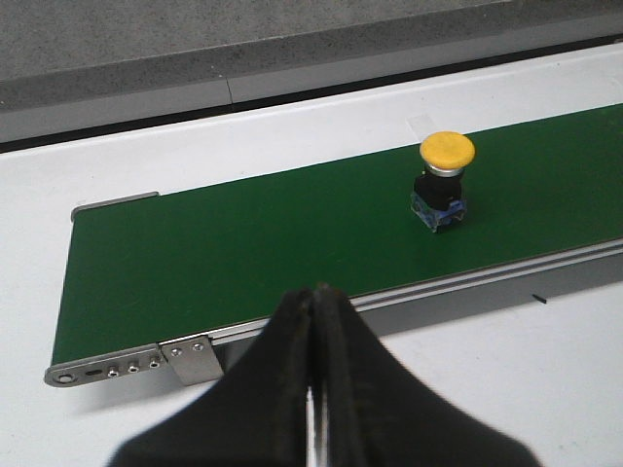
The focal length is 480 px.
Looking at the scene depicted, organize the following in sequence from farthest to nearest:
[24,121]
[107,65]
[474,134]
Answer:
1. [24,121]
2. [107,65]
3. [474,134]

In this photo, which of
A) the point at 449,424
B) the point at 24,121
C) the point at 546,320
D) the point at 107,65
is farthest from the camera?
the point at 24,121

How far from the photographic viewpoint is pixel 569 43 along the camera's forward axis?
667 mm

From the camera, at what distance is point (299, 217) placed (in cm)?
40.8

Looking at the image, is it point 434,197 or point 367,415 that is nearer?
point 367,415

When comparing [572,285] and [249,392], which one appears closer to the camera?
[249,392]

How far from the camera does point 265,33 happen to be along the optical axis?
562mm

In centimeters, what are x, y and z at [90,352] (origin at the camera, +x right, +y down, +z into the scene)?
(-15.5, 9.8, 33.6)

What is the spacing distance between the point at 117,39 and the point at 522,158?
0.469 meters

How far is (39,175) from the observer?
566 millimetres

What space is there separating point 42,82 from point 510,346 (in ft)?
1.814

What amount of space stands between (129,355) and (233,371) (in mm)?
286

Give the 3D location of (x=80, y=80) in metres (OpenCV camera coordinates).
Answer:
(-0.265, -0.151, 0.551)

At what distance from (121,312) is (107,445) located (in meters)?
0.101

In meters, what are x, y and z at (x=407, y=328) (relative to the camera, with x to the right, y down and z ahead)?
(0.081, 0.099, 0.407)

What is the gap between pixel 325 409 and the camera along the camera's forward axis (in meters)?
0.089

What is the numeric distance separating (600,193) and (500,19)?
298 millimetres

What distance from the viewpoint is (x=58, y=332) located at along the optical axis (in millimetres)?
349

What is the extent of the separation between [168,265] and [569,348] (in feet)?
1.078

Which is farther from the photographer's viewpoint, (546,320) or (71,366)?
(546,320)

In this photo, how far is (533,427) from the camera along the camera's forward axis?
350 millimetres

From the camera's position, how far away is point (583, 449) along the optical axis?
0.338 m

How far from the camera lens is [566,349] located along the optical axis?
1.266ft
